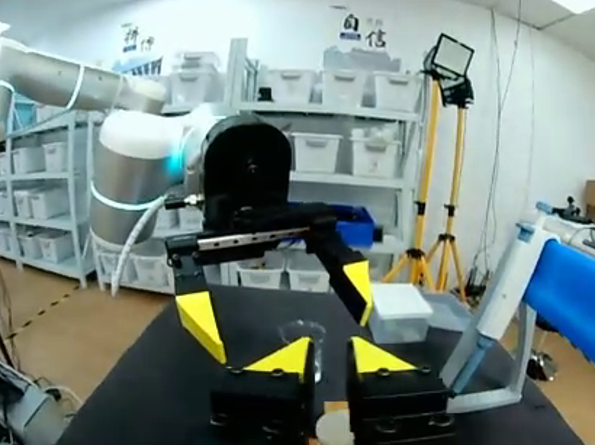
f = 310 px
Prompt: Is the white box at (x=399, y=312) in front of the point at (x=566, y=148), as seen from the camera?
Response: yes

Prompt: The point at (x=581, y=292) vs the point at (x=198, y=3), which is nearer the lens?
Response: the point at (x=581, y=292)

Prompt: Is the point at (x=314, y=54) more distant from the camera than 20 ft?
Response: no

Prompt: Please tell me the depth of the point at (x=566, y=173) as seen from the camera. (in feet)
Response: approx. 6.8 ft

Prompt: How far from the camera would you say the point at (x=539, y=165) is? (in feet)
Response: approx. 7.0 ft

